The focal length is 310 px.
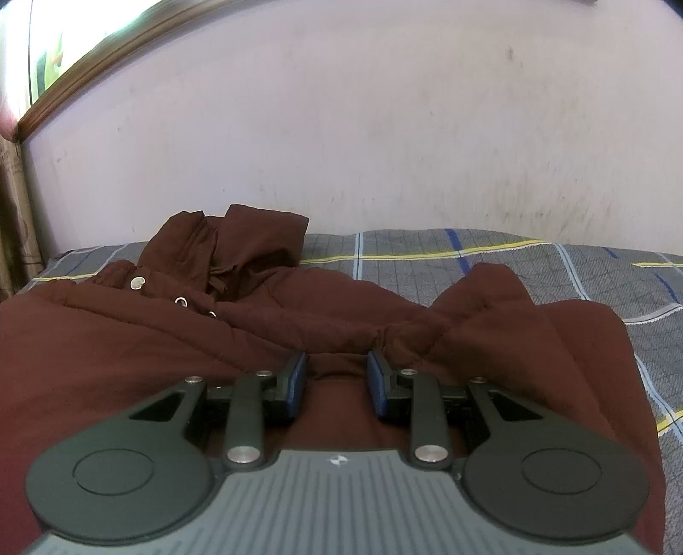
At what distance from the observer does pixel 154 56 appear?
31.5 cm

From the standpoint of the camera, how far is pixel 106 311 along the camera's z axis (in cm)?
12.3

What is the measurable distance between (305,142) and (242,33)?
0.18 meters

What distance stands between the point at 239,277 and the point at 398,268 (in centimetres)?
14.6

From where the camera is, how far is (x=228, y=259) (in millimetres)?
244

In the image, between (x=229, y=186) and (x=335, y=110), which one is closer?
(x=335, y=110)

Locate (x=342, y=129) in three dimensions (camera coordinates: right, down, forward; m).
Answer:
(0.009, -0.189, 0.343)

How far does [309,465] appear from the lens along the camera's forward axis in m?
0.05

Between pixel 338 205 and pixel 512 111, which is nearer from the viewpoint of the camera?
pixel 512 111

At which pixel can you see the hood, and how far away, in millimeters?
(239,239), 254 millimeters

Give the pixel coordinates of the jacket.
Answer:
(128, 342)

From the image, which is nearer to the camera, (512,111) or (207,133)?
(512,111)

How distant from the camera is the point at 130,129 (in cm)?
38.4

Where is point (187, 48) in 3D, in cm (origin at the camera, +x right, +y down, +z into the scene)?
(-20.6, -33.3, 30.7)

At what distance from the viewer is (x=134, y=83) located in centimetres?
34.0

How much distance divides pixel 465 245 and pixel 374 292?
170mm

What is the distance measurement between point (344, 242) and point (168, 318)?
0.831 feet

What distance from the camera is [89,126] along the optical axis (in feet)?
1.27

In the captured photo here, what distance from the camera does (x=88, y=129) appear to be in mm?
391
